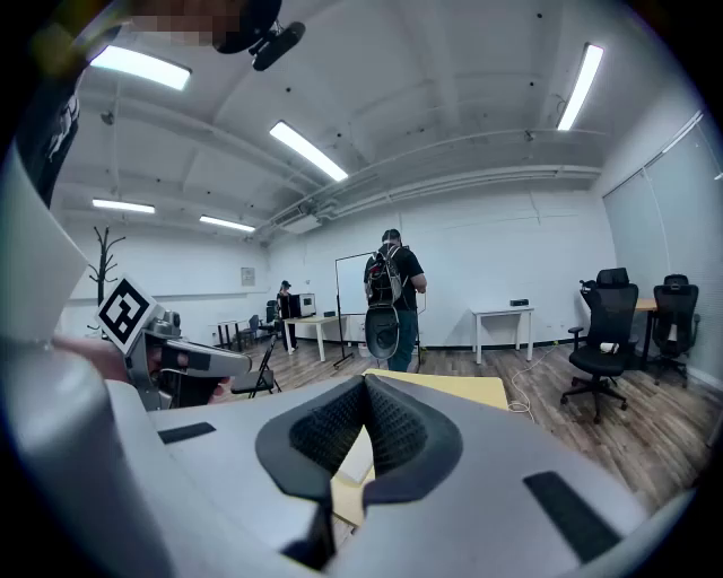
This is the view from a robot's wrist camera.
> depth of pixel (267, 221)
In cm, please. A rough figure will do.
The distance from the camera to pixel (267, 221) is 358 centimetres.
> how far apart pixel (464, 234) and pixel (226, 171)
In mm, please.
The estimated distance from pixel (226, 171) to pixel (464, 234) is 4477 millimetres.
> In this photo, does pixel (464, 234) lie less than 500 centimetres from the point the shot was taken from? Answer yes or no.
Yes.
